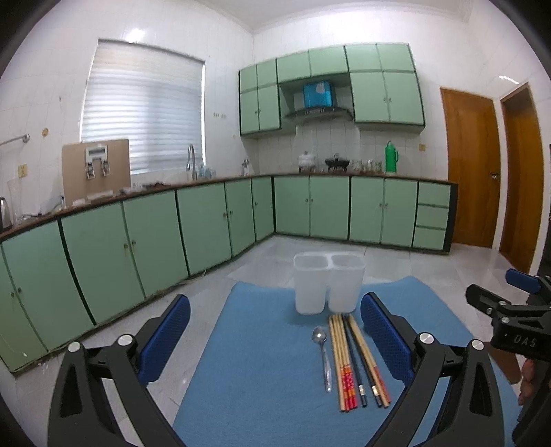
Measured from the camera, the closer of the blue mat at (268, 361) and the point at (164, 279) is the blue mat at (268, 361).
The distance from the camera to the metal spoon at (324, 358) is 320 mm.
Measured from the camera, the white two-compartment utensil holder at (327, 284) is 417 mm away.
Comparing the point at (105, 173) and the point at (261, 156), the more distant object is the point at (261, 156).
